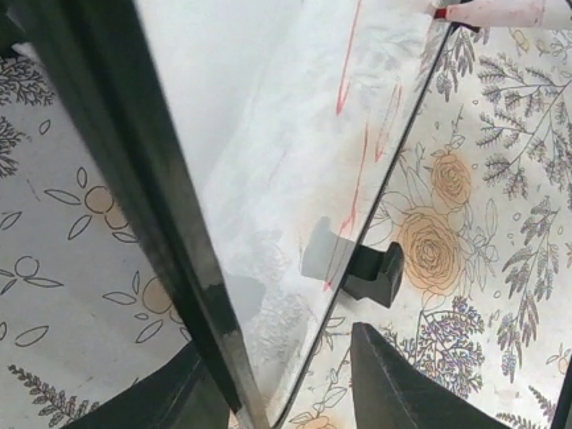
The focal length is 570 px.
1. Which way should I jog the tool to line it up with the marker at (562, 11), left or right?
right
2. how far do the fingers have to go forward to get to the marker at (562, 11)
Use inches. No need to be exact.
3 in
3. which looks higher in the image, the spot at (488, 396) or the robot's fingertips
the robot's fingertips
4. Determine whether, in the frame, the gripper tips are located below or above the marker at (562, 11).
below
